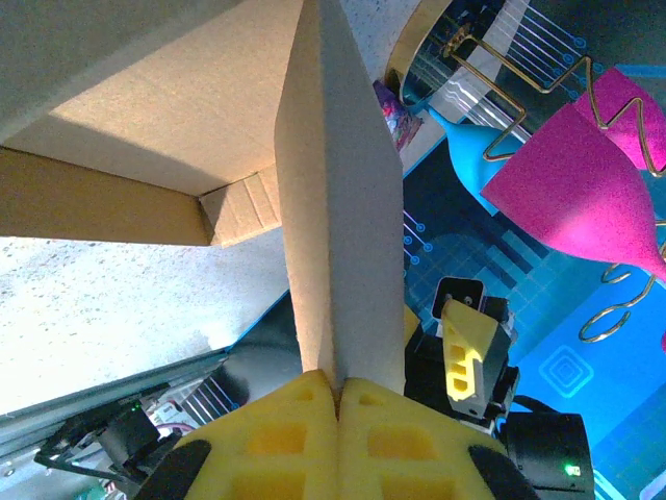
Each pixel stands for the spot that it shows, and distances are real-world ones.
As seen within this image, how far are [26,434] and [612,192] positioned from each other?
0.547 meters

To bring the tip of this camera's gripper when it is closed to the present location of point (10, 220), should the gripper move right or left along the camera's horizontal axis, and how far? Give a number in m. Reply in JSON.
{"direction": "left", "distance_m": 0.130}

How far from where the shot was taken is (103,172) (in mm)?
213

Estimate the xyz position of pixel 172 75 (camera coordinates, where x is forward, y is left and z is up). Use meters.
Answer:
(0.180, 0.072, 0.078)

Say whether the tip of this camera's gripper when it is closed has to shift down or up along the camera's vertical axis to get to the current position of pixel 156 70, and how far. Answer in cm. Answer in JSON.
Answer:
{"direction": "up", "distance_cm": 11.1}

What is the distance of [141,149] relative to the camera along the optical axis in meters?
0.209

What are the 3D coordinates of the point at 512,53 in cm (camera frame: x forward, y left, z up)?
(64.3, -28.8, 31.4)

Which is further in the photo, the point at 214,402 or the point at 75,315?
the point at 214,402

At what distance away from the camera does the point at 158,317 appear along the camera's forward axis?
1.390 ft

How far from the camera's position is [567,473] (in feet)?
0.999

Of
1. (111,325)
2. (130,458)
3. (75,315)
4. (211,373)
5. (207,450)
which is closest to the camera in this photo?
(207,450)

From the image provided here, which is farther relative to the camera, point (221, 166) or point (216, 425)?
point (221, 166)

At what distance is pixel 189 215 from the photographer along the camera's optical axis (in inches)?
11.16

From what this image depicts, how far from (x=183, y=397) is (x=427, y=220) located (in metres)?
0.615

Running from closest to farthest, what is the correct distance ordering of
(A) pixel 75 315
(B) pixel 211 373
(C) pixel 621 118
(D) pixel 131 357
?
(A) pixel 75 315, (C) pixel 621 118, (D) pixel 131 357, (B) pixel 211 373

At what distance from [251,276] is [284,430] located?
49.5 centimetres

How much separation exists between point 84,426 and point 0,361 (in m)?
0.245

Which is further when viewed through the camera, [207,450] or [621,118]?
[621,118]

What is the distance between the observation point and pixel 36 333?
28.3 centimetres

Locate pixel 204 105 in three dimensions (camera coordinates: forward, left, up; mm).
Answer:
(209, 67, 74)

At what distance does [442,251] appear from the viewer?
0.814 metres

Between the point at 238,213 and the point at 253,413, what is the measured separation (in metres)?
0.236

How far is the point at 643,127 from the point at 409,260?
1.624 feet

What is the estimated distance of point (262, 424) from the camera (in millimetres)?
70

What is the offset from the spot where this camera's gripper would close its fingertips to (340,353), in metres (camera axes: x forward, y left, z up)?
(0.000, -0.001, 0.010)

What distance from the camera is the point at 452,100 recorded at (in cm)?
62.0

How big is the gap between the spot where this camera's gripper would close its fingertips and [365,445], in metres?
0.031
